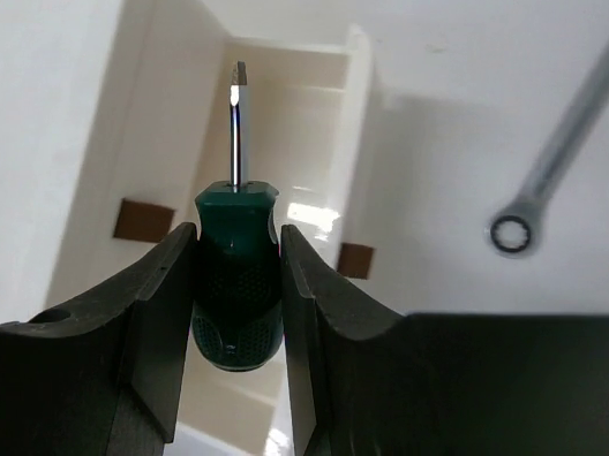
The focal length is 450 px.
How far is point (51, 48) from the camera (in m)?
0.217
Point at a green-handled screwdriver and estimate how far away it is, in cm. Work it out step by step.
Position in the image: (237, 283)
Opposite edges: (198, 216), (272, 216)
Apparent size = 272 − 198 = 74 px
Real size ≈ 2.2 cm
Distance = focal length × real size / apparent size = 450 × 2.2 / 74 = 13.4 cm
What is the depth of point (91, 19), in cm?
20.3
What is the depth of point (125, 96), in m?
0.209
